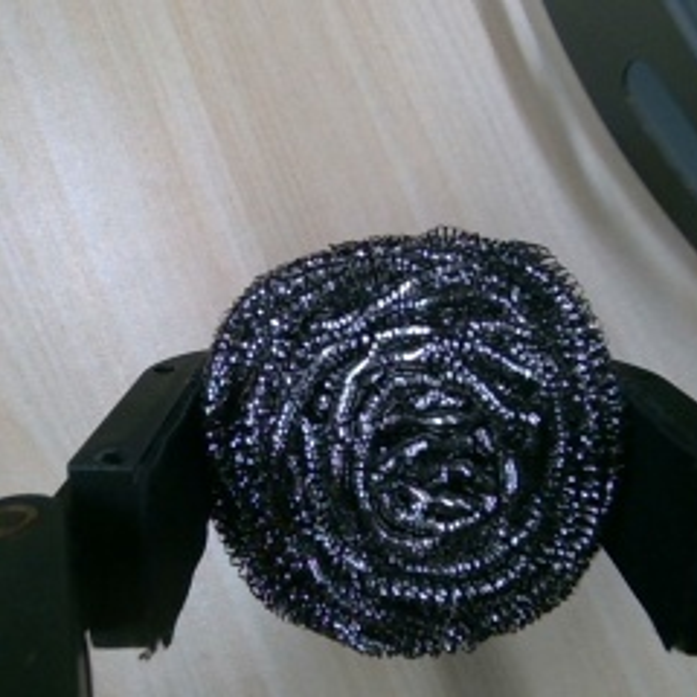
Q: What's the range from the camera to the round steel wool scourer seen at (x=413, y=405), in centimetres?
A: 6.4 cm
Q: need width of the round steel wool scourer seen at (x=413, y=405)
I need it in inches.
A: 1.8 in
